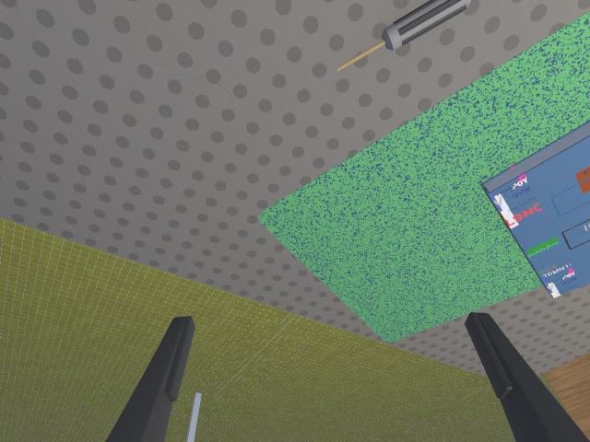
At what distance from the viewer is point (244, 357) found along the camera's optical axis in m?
2.183

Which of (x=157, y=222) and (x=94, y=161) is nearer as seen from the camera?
(x=94, y=161)

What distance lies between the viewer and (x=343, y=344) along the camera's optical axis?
6.998 ft

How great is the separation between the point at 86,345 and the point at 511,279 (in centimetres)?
227.8

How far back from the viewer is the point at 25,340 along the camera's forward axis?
1.956m

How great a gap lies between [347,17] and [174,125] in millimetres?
167

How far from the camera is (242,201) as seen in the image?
1.177ft

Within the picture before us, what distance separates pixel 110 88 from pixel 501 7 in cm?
31.0

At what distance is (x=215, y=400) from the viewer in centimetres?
255.9

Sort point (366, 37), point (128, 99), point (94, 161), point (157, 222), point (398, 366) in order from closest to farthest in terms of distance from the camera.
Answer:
point (366, 37), point (128, 99), point (94, 161), point (157, 222), point (398, 366)

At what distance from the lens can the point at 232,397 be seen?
2.542 m

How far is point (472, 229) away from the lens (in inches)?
15.69

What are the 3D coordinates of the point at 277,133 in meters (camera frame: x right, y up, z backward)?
(-0.016, 0.080, -0.311)

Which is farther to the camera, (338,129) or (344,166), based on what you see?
(344,166)

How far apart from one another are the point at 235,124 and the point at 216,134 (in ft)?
0.068

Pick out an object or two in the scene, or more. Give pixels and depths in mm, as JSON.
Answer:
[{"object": "screwdriver", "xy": [415, 25], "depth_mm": 244}]

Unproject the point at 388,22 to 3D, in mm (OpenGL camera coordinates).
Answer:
(71, 150, -258)

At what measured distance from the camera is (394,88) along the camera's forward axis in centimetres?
29.0
